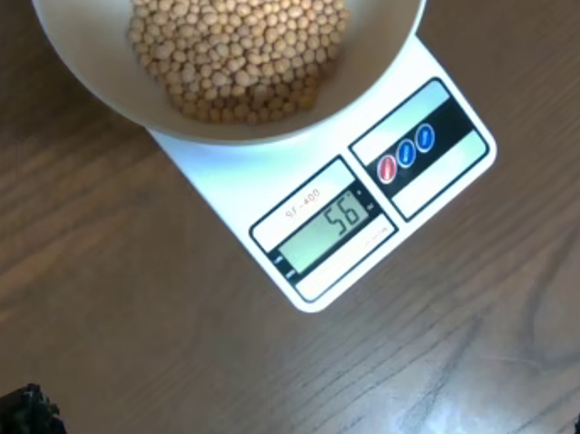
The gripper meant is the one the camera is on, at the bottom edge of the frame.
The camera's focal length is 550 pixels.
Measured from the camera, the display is 31 centimeters away.
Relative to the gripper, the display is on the right.
